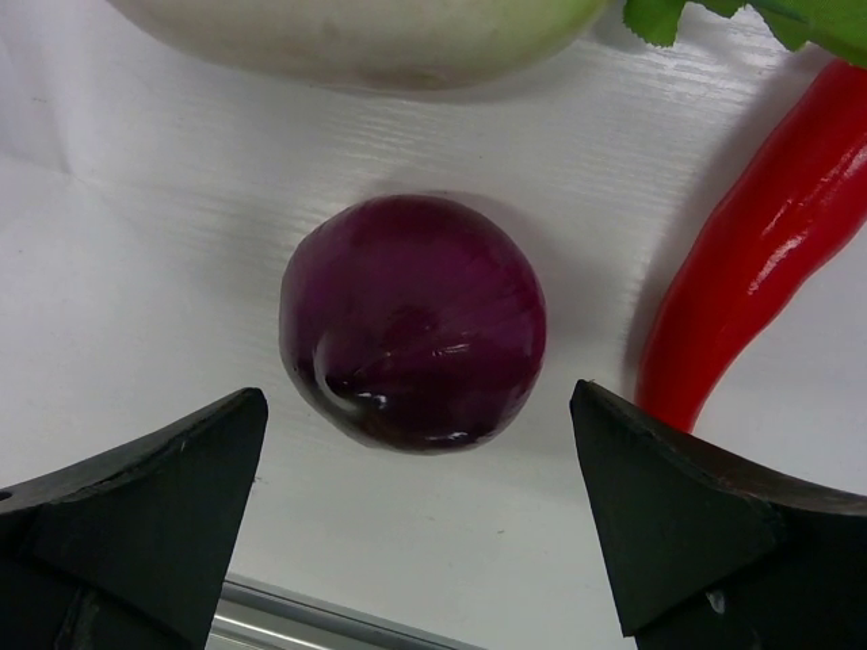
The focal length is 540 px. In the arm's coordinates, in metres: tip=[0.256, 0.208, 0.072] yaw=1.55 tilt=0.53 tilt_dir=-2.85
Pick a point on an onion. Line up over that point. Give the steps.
Onion: at (413, 322)
Spot straight below the gripper: (417, 398)
Error right in the picture ≈ 0.002 m
Error up in the picture ≈ 0.027 m
Picture right, in the arm's axes = (cos(yaw), sin(yaw)) = (cos(1.55), sin(1.55)) = (0.021, 1.000)
Picture up, in the arm's axes = (-sin(yaw), cos(yaw)) = (-1.000, 0.021)
Move = error right × picture right + error up × picture up = 0.002 × (0.021, 1.000) + 0.027 × (-1.000, 0.021) = (-0.027, 0.003) m
Goal = tip + move = (0.256, 0.208) + (-0.027, 0.003) = (0.229, 0.211) m
Distance to move = √((-0.027)² + 0.003²) = 0.027 m
Lined up to begin with (within 0.02 m)? 0.027 ≥ 0.02, so no
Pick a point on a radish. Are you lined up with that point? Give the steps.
Radish: at (365, 34)
Spot straight below the gripper: (417, 398)
Error right in the picture ≈ -0.007 m
Error up in the picture ≈ 0.089 m
Picture right, in the arm's axes = (cos(yaw), sin(yaw)) = (cos(1.55), sin(1.55)) = (0.021, 1.000)
Picture up, in the arm's axes = (-sin(yaw), cos(yaw)) = (-1.000, 0.021)
Move = error right × picture right + error up × picture up = -0.007 × (0.021, 1.000) + 0.089 × (-1.000, 0.021) = (-0.089, -0.005) m
Goal = tip + move = (0.256, 0.208) + (-0.089, -0.005) = (0.167, 0.203) m
Distance to move = √((-0.089)² + (-0.005)²) = 0.089 m
Lined up (within 0.02 m)? 0.089 ≥ 0.02, so no
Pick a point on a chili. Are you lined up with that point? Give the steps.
Chili: at (751, 290)
Spot straight below the gripper: (417, 398)
Error right in the picture ≈ 0.088 m
Error up in the picture ≈ 0.029 m
Picture right, in the arm's axes = (cos(yaw), sin(yaw)) = (cos(1.55), sin(1.55)) = (0.021, 1.000)
Picture up, in the arm's axes = (-sin(yaw), cos(yaw)) = (-1.000, 0.021)
Move = error right × picture right + error up × picture up = 0.088 × (0.021, 1.000) + 0.029 × (-1.000, 0.021) = (-0.027, 0.089) m
Goal = tip + move = (0.256, 0.208) + (-0.027, 0.089) = (0.229, 0.297) m
Distance to move = √((-0.027)² + 0.089²) = 0.093 m
Lined up (within 0.02 m)? 0.093 ≥ 0.02, so no
